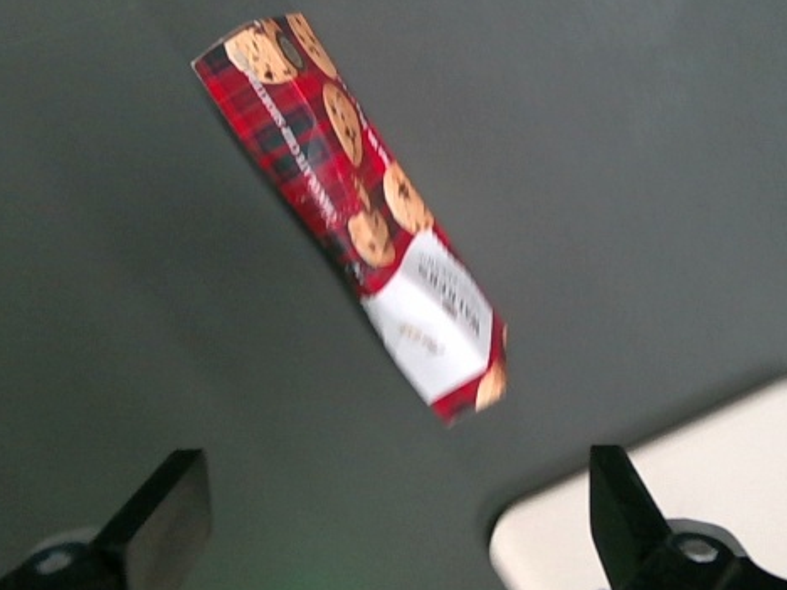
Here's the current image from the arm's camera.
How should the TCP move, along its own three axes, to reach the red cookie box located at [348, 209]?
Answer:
left 3.5 centimetres / up 3.9 centimetres / forward 18.3 centimetres
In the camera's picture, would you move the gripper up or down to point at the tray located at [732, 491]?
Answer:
down
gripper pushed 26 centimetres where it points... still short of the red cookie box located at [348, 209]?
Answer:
no
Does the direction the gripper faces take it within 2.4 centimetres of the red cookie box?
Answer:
no
